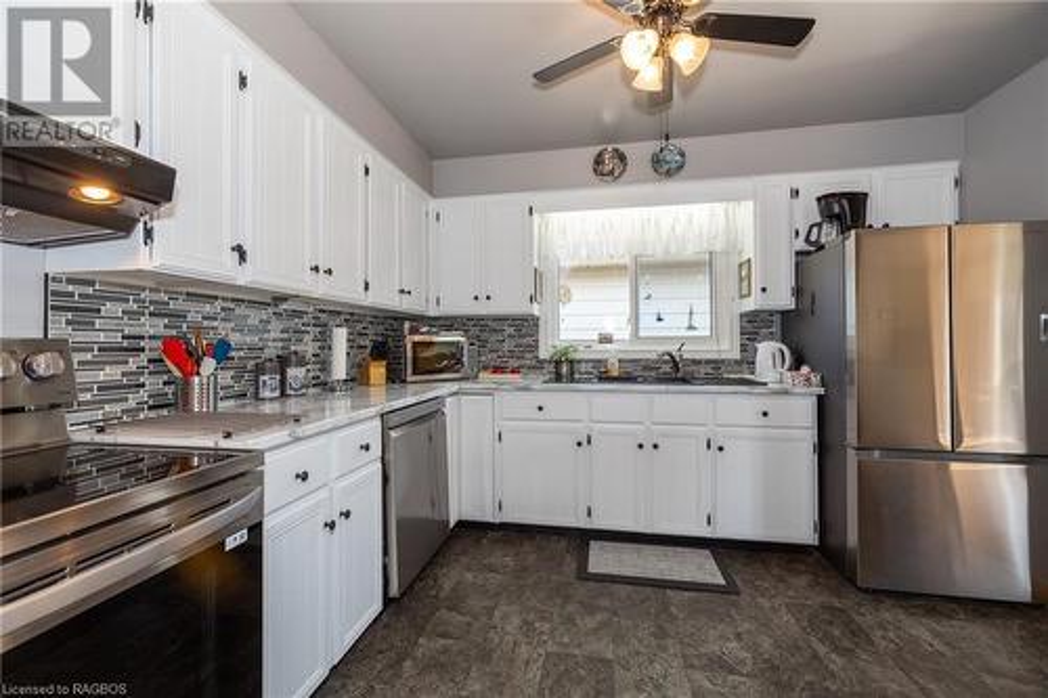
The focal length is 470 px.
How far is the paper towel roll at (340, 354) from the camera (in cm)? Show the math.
Edge pixels: (339, 326), (338, 381)
Real size ≈ 28.7 cm
Size in the image = √((339 − 338)² + (381 − 326)²) = 55 px
Depth = focal length × real size / size in the image = 470 × 28.7 / 55 = 245.3 cm
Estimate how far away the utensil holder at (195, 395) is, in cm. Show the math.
Edge pixels: (176, 392), (219, 392)
Real size ≈ 15.0 cm
Size in the image = 219 − 176 = 43 px
Depth = focal length × real size / size in the image = 470 × 15.0 / 43 = 164.0 cm
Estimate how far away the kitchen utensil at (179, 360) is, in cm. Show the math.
Edge pixels: (167, 336), (190, 378)
Real size ≈ 16.6 cm
Size in the image = √((190 − 167)² + (378 − 336)²) = 48 px
Depth = focal length × real size / size in the image = 470 × 16.6 / 48 = 162.5 cm
